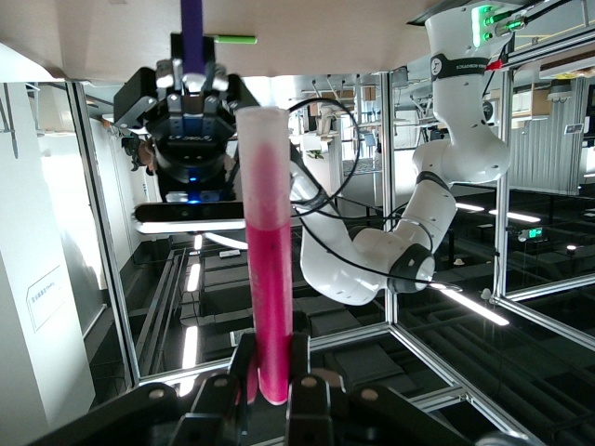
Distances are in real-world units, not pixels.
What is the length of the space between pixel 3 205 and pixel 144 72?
270.4cm

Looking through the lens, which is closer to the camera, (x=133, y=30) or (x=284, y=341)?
(x=284, y=341)

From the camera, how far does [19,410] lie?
2.49 meters

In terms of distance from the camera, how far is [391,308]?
65.70 inches

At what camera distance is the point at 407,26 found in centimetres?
90.0

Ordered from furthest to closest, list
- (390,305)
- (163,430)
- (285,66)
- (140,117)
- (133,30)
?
(390,305)
(285,66)
(133,30)
(140,117)
(163,430)

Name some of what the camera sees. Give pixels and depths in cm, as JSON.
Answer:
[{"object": "magenta-pink marker pen", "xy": [267, 297], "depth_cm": 12.7}]

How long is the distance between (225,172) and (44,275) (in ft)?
10.01

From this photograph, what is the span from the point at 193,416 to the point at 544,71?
1.99 m

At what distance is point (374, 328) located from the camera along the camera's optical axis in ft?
5.66

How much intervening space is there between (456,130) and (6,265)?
2.74 metres

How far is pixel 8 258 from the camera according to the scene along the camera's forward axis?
232.0 cm

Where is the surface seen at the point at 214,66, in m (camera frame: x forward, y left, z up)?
(0.285, 0.068, 0.126)

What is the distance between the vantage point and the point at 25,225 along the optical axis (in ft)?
8.41

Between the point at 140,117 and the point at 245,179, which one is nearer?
the point at 245,179

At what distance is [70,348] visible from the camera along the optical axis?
3.01m

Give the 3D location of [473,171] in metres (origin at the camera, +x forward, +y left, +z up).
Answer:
(0.818, -0.397, 0.121)

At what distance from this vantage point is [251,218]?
0.378 ft
